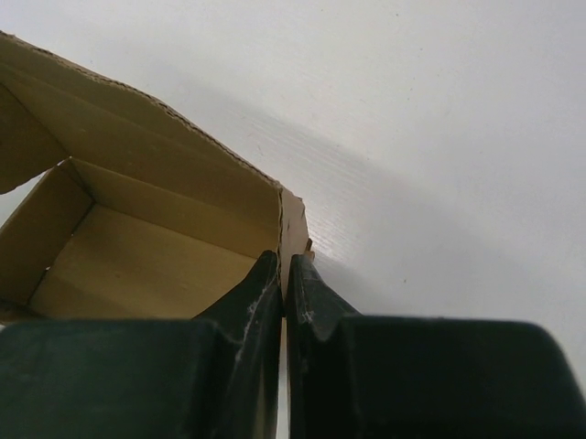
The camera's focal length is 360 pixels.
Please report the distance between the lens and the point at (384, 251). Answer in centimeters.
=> 26.5 centimeters
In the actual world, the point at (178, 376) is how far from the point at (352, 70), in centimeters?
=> 29.2 centimeters
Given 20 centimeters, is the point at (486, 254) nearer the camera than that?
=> No
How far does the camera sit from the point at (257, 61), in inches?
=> 11.4 inches
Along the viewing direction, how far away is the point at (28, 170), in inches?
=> 7.9 inches
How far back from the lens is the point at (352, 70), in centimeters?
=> 28.5 centimeters
